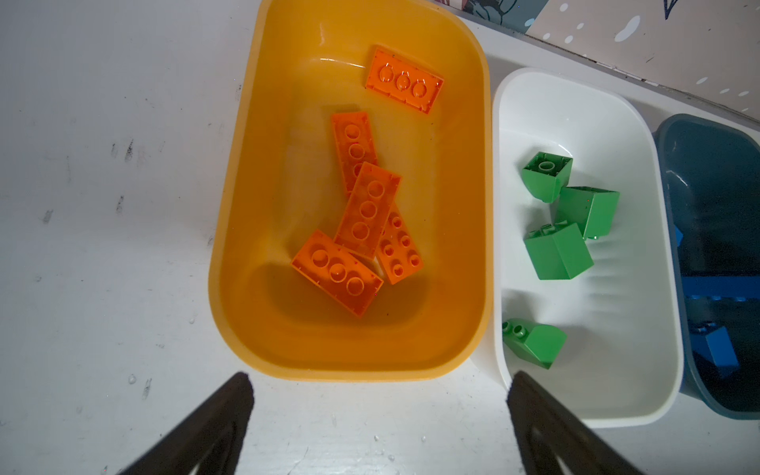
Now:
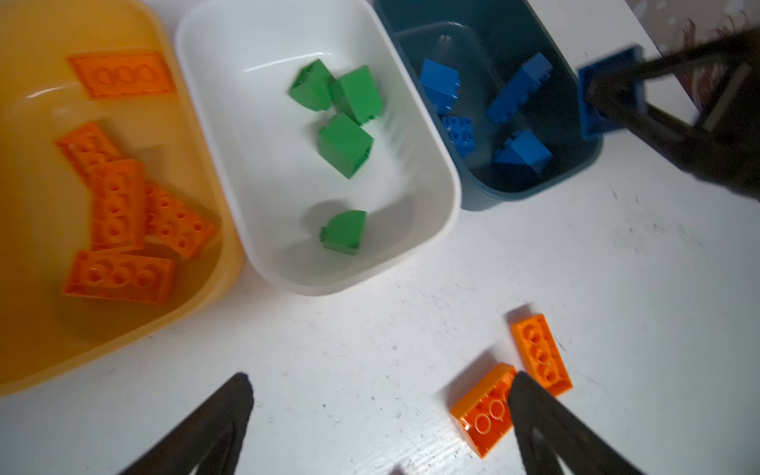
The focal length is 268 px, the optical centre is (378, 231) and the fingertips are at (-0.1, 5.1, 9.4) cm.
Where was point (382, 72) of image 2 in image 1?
[626, 204]
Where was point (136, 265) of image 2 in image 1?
[354, 269]
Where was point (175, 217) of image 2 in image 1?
[398, 241]
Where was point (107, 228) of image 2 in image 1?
[353, 226]
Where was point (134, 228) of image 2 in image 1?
[374, 239]
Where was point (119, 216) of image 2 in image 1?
[368, 222]
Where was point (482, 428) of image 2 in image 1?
out of view
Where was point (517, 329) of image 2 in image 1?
out of view
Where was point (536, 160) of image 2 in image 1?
[724, 365]
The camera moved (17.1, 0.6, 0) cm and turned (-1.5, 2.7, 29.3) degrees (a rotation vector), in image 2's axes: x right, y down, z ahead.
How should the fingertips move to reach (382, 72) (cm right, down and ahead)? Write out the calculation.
Same point in image 1: (626, 204)
Lens distortion: small
Corrected for the turn = (626, 204) rotated by (1.5, -2.7, -29.3) degrees = (561, 87)
Parallax in x = 561 - 382 = 179 px
Pixels from centre = 561 - 378 = 183 px
Depth = (focal length * move right - pixels from centre * move ahead) / parallax = (268 * 17.1 - 183 * 0) / 179 = (4582.8 - 0) / 179 = 4582.8 / 179 = 25.6 cm
Right of the camera ≈ 0.4 cm
Down from the camera ≈ -14.2 cm
Offset = (right, down, depth) - fingertips = (0.4, -14.2, 25.6) - (-0.1, 5.1, 9.4) = (0.5, -19.3, 16.2) cm
Between the fingers? no
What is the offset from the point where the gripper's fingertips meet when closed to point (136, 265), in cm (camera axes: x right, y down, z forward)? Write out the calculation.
Same point in image 1: (354, 269)
Lens distortion: small
Corrected for the turn = (354, 269) rotated by (1.5, -2.7, -29.3) degrees = (362, 272)
Parallax in x = 362 - 136 = 226 px
Pixels from centre = 362 - 378 = -16 px
Depth = (focal length * move right - pixels from centre * move ahead) / parallax = (268 * 17.1 - (-16) * 0) / 226 = (4582.8 - 0) / 226 = 4582.8 / 226 = 20.3 cm
Right of the camera ≈ -18.4 cm
Down from the camera ≈ 2.4 cm
Offset = (right, down, depth) - fingertips = (-18.4, 2.4, 20.3) - (-0.1, 5.1, 9.4) = (-18.3, -2.7, 10.9) cm
Between the fingers? no
